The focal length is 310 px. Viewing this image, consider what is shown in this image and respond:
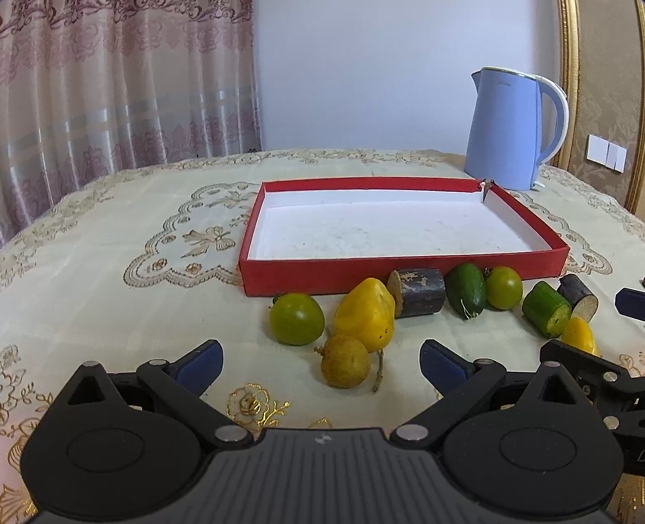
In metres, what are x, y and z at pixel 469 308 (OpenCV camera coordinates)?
(0.107, 0.034, 0.206)

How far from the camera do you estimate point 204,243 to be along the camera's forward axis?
316mm

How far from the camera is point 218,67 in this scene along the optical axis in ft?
3.457

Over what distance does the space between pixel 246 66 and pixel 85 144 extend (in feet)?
2.641

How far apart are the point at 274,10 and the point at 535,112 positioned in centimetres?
118.5

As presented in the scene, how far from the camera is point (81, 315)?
21.4 cm

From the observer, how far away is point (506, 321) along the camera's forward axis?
0.209m

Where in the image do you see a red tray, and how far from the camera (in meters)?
(401, 228), 0.336 meters

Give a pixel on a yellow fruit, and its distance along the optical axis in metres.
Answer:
[366, 313], 0.179 metres

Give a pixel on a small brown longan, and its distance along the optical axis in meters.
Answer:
(344, 361), 0.157 meters

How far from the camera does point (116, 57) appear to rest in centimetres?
65.3

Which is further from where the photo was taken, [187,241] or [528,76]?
[528,76]

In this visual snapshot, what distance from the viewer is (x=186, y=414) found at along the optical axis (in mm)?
63

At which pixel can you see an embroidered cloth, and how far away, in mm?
[119, 262], 289 mm

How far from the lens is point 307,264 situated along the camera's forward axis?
22.2 centimetres

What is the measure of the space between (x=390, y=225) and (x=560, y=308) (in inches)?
8.01

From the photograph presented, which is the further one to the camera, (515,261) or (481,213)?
(481,213)

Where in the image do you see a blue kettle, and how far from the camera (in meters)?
(511, 130), 0.449 meters

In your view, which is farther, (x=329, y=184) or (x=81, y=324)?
(x=329, y=184)

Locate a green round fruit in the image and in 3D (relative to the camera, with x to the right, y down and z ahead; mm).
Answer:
[297, 319], at (-15, 35, 186)

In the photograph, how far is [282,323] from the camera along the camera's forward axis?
187 millimetres

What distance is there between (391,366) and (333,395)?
0.137ft

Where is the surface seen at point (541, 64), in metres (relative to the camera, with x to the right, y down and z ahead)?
(0.765, -0.699, 0.702)
